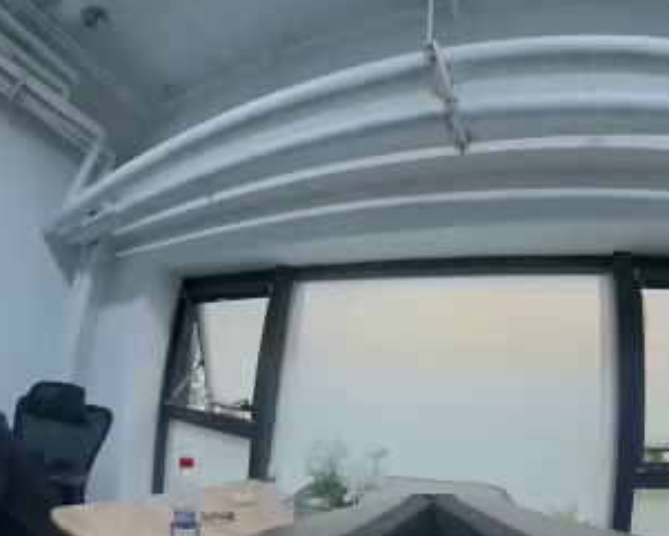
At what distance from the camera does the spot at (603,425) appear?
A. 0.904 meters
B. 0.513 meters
A

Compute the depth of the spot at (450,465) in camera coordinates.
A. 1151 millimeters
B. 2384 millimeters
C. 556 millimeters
A

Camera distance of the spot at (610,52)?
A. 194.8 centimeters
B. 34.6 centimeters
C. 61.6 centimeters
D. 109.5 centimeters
C

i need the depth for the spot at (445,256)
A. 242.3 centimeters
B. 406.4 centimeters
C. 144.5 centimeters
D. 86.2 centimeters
C

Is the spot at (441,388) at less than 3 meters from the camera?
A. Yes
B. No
A

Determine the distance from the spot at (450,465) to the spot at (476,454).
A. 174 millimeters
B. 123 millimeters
B

